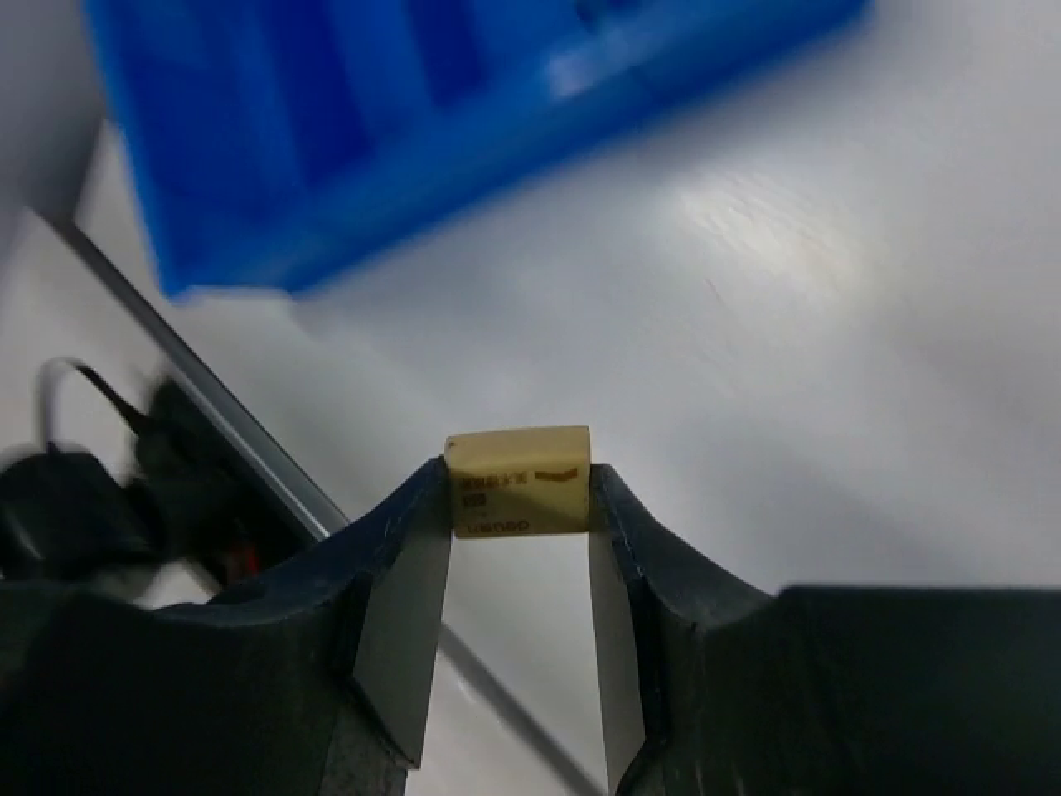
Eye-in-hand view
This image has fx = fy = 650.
the tan block at column 518, row 481 grip opening: 1 inch
depth order the tray at column 481, row 150 vs the tan block at column 518, row 481 - farther: the tray
